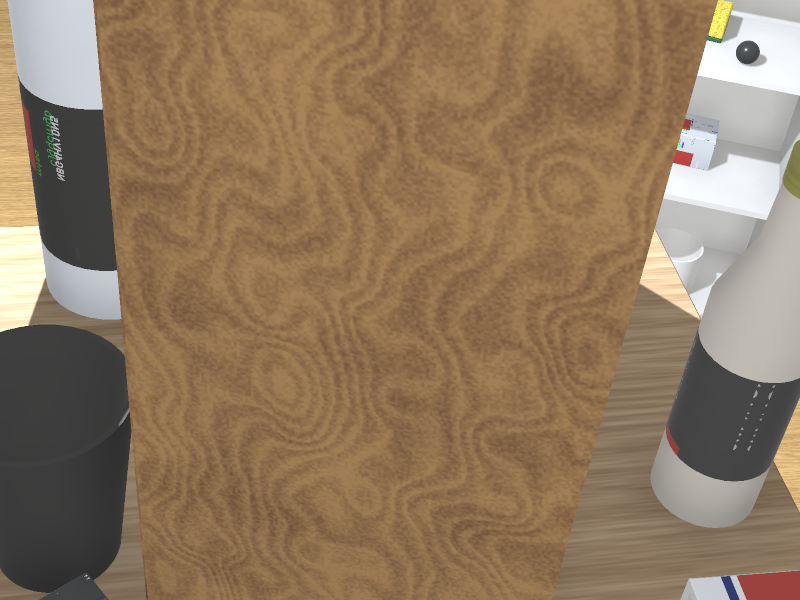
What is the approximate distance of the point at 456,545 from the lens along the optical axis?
501mm

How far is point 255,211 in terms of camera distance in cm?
41.9

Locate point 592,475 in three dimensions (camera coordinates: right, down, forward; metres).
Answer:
(0.110, 0.101, 0.718)

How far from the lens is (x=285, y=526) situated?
20.65 inches

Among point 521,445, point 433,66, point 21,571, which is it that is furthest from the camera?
point 21,571

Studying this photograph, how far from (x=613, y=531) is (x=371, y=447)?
257 mm

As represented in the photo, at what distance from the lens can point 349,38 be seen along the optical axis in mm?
366

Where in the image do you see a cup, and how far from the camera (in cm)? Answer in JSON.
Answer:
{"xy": [49, 421], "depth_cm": 64.3}

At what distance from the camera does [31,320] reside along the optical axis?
2.541 ft

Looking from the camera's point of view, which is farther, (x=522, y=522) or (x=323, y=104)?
(x=522, y=522)

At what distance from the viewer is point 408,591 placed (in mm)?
529

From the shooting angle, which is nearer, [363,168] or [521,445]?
[363,168]

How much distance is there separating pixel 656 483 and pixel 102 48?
434 mm

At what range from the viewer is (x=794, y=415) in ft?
6.066

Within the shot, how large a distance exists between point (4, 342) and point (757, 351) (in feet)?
1.199

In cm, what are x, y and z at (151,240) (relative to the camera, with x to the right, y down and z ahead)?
(-8.8, -2.1, 44.1)

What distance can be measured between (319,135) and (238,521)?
20.6cm

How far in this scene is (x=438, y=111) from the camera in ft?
1.227
